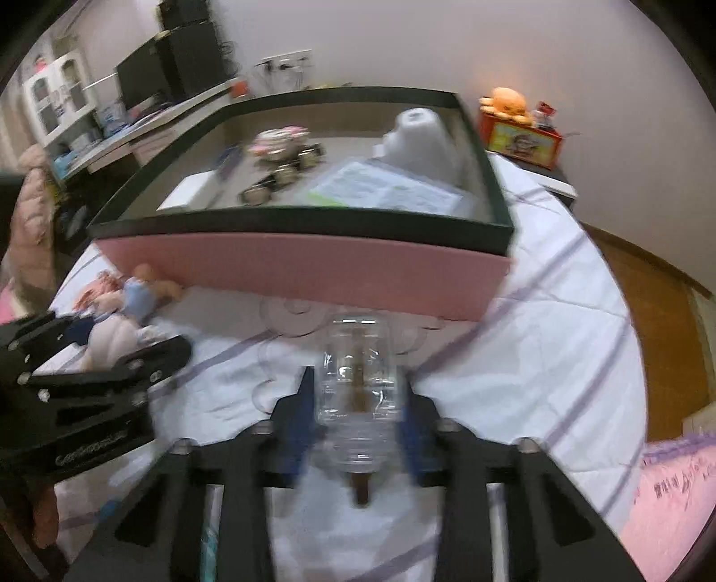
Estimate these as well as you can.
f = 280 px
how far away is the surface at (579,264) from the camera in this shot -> about 14.3 cm
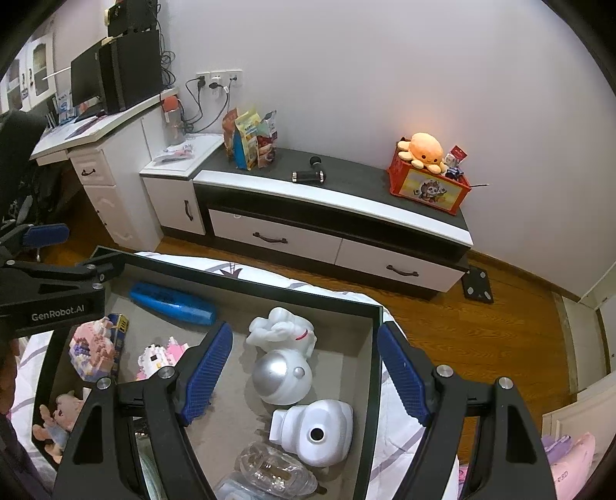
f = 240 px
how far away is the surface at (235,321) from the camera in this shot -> about 20.6 cm
